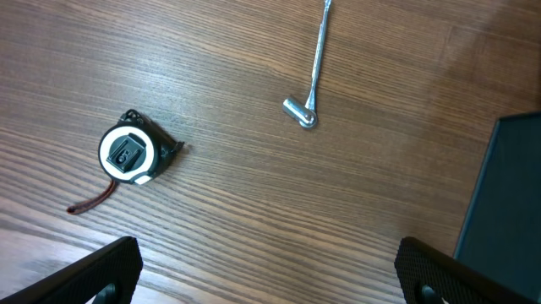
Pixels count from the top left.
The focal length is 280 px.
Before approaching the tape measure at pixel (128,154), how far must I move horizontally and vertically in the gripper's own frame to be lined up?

Left 11.8 cm, then down 3.0 cm

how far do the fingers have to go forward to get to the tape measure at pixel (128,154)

13.3 cm

